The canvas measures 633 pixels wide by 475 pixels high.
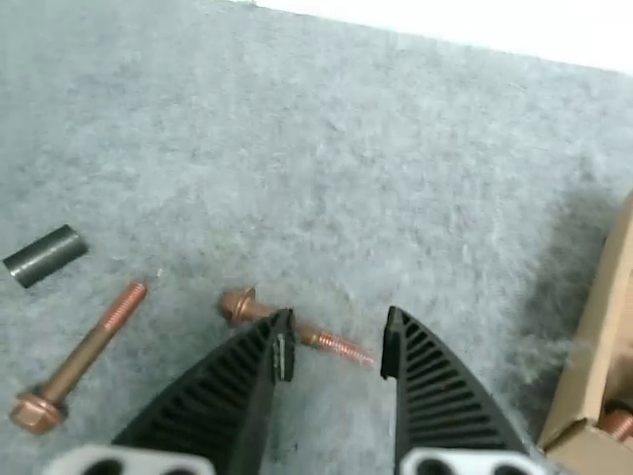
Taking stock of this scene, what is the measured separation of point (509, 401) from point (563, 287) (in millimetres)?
72

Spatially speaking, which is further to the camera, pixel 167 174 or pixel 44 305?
pixel 167 174

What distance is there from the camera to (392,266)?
0.231 metres

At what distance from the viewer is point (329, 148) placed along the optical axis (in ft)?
0.959

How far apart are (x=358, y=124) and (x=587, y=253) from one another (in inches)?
6.41

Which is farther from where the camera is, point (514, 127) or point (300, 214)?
point (514, 127)

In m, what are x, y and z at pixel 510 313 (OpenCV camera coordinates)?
(0.088, 0.036, 0.216)

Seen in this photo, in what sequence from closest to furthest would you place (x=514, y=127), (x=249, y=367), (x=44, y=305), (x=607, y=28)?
(x=249, y=367), (x=44, y=305), (x=514, y=127), (x=607, y=28)

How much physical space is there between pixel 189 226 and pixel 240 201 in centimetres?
3.2

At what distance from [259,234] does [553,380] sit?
15.7cm

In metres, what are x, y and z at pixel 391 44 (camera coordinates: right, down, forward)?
(0.054, -0.167, 0.386)

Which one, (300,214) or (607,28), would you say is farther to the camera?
(607,28)

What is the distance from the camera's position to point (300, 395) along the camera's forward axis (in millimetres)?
187

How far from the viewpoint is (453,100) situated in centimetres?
33.4

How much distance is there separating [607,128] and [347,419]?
279mm

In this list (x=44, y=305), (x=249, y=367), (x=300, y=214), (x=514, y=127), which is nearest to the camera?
(x=249, y=367)

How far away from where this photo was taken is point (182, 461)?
71 millimetres

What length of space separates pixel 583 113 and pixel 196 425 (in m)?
0.348

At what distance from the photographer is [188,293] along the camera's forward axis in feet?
0.711

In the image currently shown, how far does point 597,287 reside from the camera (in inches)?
8.20

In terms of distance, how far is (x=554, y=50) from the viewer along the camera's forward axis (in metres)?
0.377

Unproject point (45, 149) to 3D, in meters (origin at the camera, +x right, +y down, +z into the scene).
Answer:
(-0.178, -0.056, 0.282)

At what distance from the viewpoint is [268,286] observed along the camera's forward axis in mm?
221
